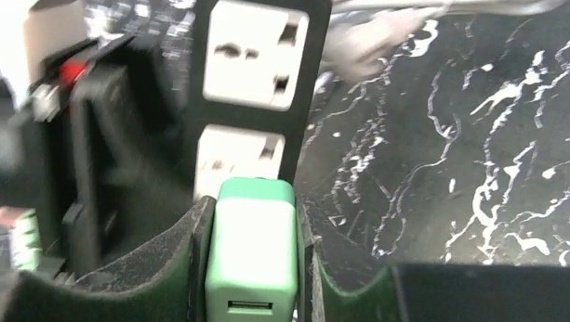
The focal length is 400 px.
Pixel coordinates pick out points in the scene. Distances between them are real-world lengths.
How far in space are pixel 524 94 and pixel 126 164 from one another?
0.277m

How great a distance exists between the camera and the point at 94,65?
138 mm

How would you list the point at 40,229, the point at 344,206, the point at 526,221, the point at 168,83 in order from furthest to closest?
1. the point at 344,206
2. the point at 526,221
3. the point at 168,83
4. the point at 40,229

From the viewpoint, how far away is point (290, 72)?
137 mm

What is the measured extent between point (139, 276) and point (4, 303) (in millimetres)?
40

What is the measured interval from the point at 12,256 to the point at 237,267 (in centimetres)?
43.4

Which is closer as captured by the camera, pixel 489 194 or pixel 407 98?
pixel 489 194

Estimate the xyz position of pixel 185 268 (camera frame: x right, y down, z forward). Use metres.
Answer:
(-0.024, 0.026, 0.097)

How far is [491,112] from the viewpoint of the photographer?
29.5 cm

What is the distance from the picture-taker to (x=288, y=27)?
0.428 ft

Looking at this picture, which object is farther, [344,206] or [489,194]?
[344,206]

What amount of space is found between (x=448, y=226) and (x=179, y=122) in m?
0.201

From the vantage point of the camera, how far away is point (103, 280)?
0.073m

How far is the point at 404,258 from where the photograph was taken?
290 mm

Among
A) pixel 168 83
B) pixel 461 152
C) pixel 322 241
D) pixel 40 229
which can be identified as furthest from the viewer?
pixel 461 152

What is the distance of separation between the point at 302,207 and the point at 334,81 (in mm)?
248

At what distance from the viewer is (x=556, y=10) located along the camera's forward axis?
29.6 centimetres

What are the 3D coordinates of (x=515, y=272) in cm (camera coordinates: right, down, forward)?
(2.0, 1.0, 3.5)

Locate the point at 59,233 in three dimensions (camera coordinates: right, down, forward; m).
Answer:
(-0.082, 0.026, 0.144)

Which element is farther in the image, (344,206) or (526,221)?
(344,206)

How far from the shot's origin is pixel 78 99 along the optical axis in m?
0.125

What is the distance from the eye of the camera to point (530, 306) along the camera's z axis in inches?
1.30

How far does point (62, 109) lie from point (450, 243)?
25.1 centimetres
